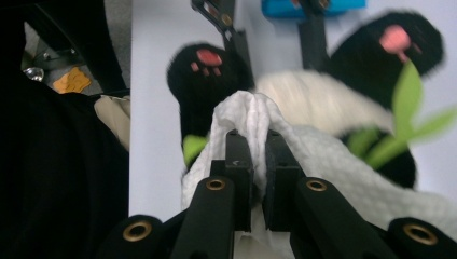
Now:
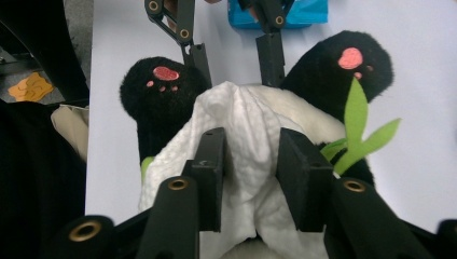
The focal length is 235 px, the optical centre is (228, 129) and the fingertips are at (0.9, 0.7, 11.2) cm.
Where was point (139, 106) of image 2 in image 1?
[184, 88]
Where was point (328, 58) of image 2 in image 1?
[371, 42]
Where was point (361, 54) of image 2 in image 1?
[408, 35]
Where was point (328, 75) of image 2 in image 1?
[370, 57]
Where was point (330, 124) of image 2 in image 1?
[369, 107]
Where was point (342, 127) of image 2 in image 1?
[383, 111]
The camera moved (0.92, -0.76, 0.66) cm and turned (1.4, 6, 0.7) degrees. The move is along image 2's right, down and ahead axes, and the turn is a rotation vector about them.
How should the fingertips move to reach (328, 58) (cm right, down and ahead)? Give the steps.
Same point in image 1: (371, 42)
Lens distortion: small, but the shift is too small to rely on once the turn is undone
Depth: about 12.7 cm
Right of the camera = (x - centre x) * depth / focal length = (328 - 228) * 12.7 / 235 = 5.4 cm
Down from the camera = (y - centre y) * depth / focal length = (58 - 129) * 12.7 / 235 = -3.8 cm
From the fingertips = (right, down, depth) - fingertips = (5.4, -3.8, 12.7) - (0.9, 0.7, 11.2) = (4.5, -4.5, 1.5) cm
Between the fingers? no
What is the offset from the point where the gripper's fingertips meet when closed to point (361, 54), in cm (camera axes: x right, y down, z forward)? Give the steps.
Same point in image 1: (408, 35)
Lens distortion: small
Without the rotation = (408, 35) rotated by (-1.4, -6, -0.7) degrees = (369, 46)
Disparity in x = 369 - 361 = 8 px, too small to triangulate
Depth: about 12.3 cm
Right of the camera = (x - centre x) * depth / focal length = (361 - 228) * 12.3 / 235 = 7.0 cm
Down from the camera = (y - centre y) * depth / focal length = (54 - 129) * 12.3 / 235 = -3.9 cm
From the fingertips = (right, down, depth) - fingertips = (7.0, -3.9, 12.3) - (0.9, 0.7, 11.2) = (6.1, -4.6, 1.1) cm
Between the fingers? no
